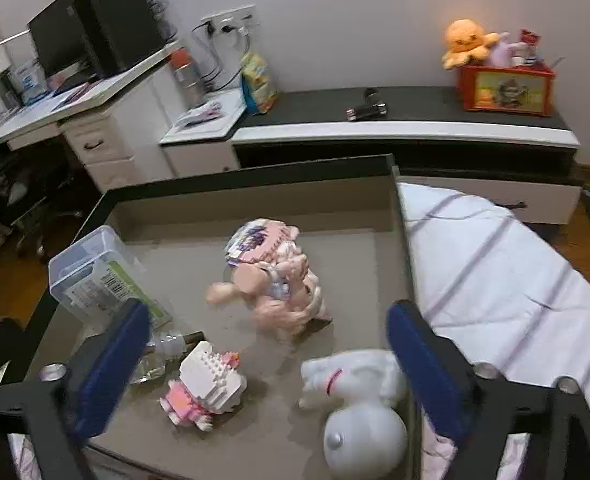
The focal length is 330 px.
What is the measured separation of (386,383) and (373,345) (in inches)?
2.34

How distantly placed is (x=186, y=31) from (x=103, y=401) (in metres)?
1.47

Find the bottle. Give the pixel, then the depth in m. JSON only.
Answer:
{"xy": [164, 350], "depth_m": 0.209}

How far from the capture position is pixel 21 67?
1.40 m

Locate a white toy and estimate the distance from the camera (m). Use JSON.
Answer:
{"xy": [360, 407], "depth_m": 0.139}

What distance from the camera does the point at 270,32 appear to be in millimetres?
1095

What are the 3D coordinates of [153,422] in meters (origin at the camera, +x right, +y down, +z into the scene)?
(-0.093, 0.128, 0.190)

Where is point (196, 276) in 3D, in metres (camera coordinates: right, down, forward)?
(-0.084, 0.031, 0.275)

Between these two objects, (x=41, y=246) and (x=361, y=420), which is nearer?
(x=361, y=420)

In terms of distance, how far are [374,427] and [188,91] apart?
138.2cm

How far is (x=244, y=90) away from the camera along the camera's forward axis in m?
1.11

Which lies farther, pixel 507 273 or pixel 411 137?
pixel 411 137

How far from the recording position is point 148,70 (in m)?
1.07

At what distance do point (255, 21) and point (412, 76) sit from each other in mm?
631

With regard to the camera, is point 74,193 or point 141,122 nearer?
point 141,122

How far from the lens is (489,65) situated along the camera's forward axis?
2.632 ft

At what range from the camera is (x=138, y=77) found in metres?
1.03

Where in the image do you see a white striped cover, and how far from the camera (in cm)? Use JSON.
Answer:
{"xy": [505, 277], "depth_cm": 21.0}

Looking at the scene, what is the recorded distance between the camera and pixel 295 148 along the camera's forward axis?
3.486ft

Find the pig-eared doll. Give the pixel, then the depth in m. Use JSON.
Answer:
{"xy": [280, 294], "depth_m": 0.210}

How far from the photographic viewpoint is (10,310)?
50.65 inches
